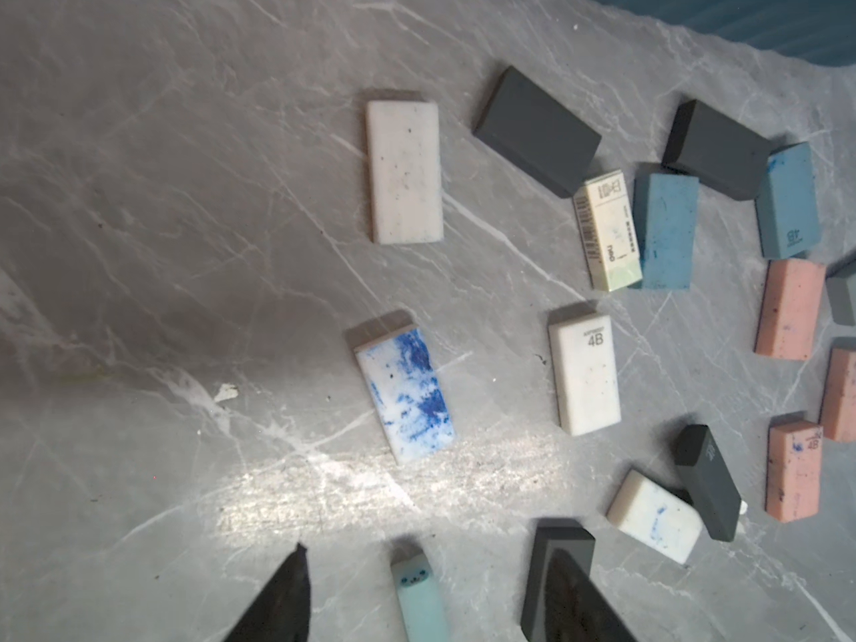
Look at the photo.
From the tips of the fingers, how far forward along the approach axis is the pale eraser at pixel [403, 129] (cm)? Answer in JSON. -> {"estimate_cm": 10.1}
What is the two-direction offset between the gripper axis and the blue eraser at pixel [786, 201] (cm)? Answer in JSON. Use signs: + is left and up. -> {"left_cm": -15.9, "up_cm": 4.2}
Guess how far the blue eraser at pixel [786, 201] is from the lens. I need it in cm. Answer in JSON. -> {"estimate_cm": 20.0}
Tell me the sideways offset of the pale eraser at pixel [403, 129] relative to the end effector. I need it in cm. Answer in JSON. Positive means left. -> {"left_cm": 1.0}
